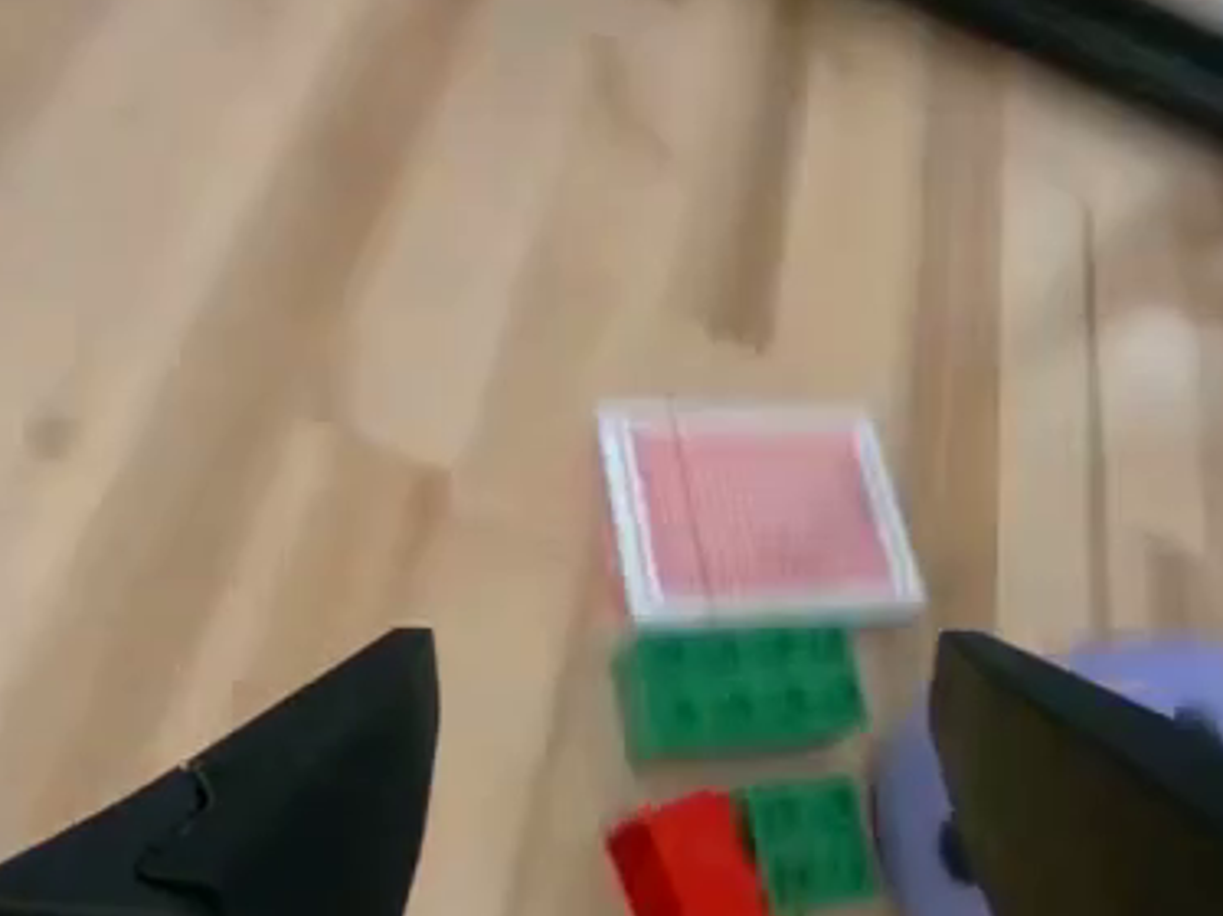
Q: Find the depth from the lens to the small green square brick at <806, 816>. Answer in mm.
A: 266 mm
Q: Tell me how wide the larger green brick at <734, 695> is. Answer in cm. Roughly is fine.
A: 3 cm
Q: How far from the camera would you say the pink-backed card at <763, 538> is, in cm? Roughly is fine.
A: 30 cm
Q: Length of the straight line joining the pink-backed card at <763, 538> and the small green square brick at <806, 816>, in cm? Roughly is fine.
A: 8 cm
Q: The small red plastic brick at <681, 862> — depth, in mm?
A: 244 mm
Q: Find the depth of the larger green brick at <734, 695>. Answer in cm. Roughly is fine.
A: 28 cm
